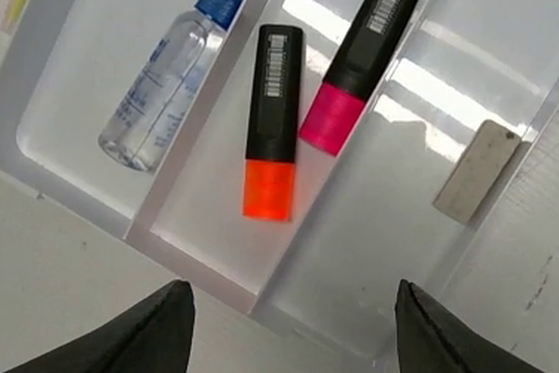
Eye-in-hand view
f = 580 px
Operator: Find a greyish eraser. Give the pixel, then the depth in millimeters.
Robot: 479,170, 308 millimetres
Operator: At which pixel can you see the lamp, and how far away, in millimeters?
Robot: I don't see the lamp anywhere in the frame.
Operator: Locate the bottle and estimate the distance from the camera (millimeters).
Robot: 177,58, 305 millimetres
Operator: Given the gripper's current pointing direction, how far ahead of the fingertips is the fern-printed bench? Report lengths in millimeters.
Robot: I don't see any fern-printed bench in this image.
